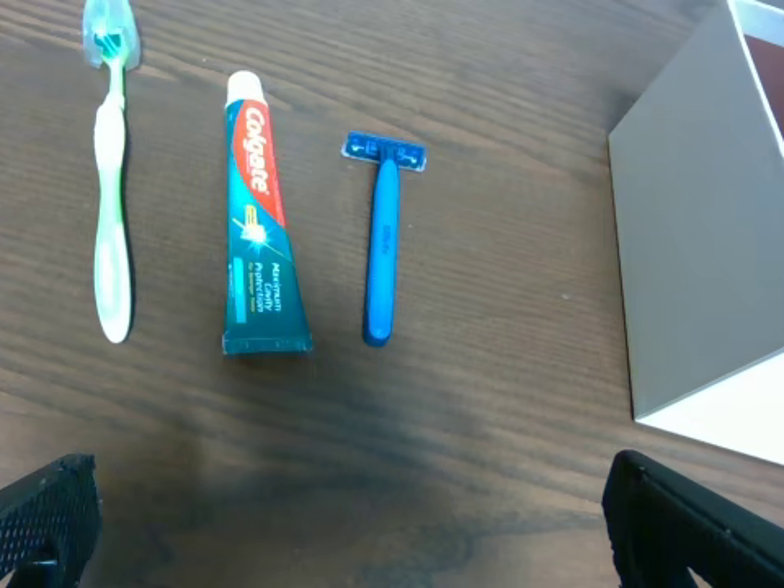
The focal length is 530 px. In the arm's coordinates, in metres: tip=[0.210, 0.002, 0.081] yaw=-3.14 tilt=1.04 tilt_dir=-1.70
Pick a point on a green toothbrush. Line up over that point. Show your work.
Green toothbrush: at (111, 48)
Going straight down, the gripper lands at: (276, 549)
Offset right in the picture ≈ -0.101 m
Offset up in the picture ≈ 0.220 m
Picture right, in the arm's axes = (cos(yaw), sin(yaw)) = (cos(-3.14), sin(-3.14)) = (-1.000, -0.002)
Picture up, in the arm's axes = (-sin(yaw), cos(yaw)) = (0.002, -1.000)
Move = offset right × picture right + offset up × picture up = -0.101 × (-1.000, -0.002) + 0.220 × (0.002, -1.000) = (0.101, -0.220) m
New position = tip + move = (0.210, 0.002) + (0.101, -0.220) = (0.311, -0.218) m
Length of the move = √(0.101² + (-0.220)²) = 0.242 m
Lined up already (within 0.02 m)? 0.242 ≥ 0.02, so no
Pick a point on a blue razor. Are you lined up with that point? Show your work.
Blue razor: at (397, 155)
Going straight down, the gripper lands at: (276, 549)
Offset right in the picture ≈ 0.046 m
Offset up in the picture ≈ 0.181 m
Picture right, in the arm's axes = (cos(yaw), sin(yaw)) = (cos(-3.14), sin(-3.14)) = (-1.000, -0.002)
Picture up, in the arm's axes = (-sin(yaw), cos(yaw)) = (0.002, -1.000)
Move = offset right × picture right + offset up × picture up = 0.046 × (-1.000, -0.002) + 0.181 × (0.002, -1.000) = (-0.046, -0.181) m
New position = tip + move = (0.210, 0.002) + (-0.046, -0.181) = (0.164, -0.179) m
Length of the move = √((-0.046)² + (-0.181)²) = 0.187 m
Lined up (within 0.02 m)? 0.187 ≥ 0.02, so no
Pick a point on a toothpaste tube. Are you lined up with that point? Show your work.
Toothpaste tube: at (267, 327)
Going straight down, the gripper lands at: (276, 549)
Offset right in the picture ≈ -0.011 m
Offset up in the picture ≈ 0.076 m
Picture right, in the arm's axes = (cos(yaw), sin(yaw)) = (cos(-3.14), sin(-3.14)) = (-1.000, -0.002)
Picture up, in the arm's axes = (-sin(yaw), cos(yaw)) = (0.002, -1.000)
Move = offset right × picture right + offset up × picture up = -0.011 × (-1.000, -0.002) + 0.076 × (0.002, -1.000) = (0.011, -0.076) m
New position = tip + move = (0.210, 0.002) + (0.011, -0.076) = (0.221, -0.074) m
Length of the move = √(0.011² + (-0.076)²) = 0.077 m
Lined up (within 0.02 m)? 0.077 ≥ 0.02, so no
